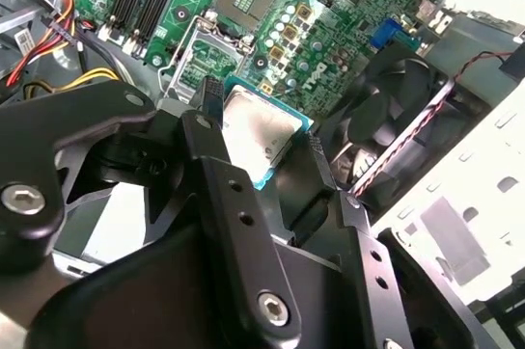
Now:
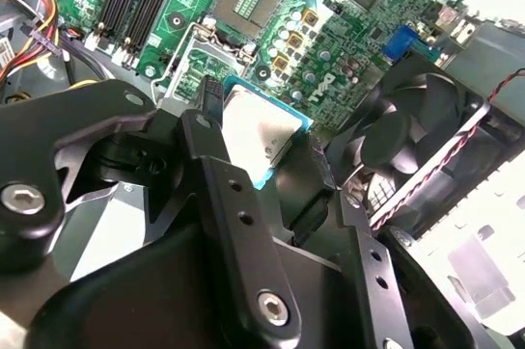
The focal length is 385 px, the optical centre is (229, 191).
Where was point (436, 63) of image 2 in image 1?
[417, 51]
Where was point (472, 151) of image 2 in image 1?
[442, 125]
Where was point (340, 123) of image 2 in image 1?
[331, 109]
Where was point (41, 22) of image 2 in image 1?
[59, 15]
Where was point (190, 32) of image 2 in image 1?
[194, 24]
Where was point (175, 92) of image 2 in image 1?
[179, 80]
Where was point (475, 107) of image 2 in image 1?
[441, 84]
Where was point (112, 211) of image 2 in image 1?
hidden
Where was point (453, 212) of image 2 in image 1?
[426, 177]
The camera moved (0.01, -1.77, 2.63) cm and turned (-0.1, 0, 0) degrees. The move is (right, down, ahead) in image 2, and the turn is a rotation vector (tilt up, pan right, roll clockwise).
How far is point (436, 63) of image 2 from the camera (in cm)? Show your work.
Match in image 1: (417, 51)
Lens distortion: small
Corrected for the turn = (417, 51) rotated by (0.1, 0, 0) degrees = (417, 50)
Disparity in x = 417 − 436 = -19 px
Pixels from centre = 417 − 229 = 188 px
Depth = (focal length × move right − pixels from centre × move ahead) / disparity = (385 × 0.01 − 188 × 2.63) / (-19) = (3.85 − 494.44) / (-19) = -490.59 / (-19) = 25.8 cm
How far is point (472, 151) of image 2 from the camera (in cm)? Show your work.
Match in image 1: (442, 125)
Lens distortion: small
Corrected for the turn = (442, 125) rotated by (0.1, 0, 0) degrees = (442, 124)
Disparity in x = 442 − 472 = -30 px
Pixels from centre = 442 − 229 = 213 px
Depth = (focal length × move right − pixels from centre × move ahead) / disparity = (385 × 0.01 − 213 × 2.63) / (-30) = (3.85 − 560.19) / (-30) = -556.34 / (-30) = 18.5 cm
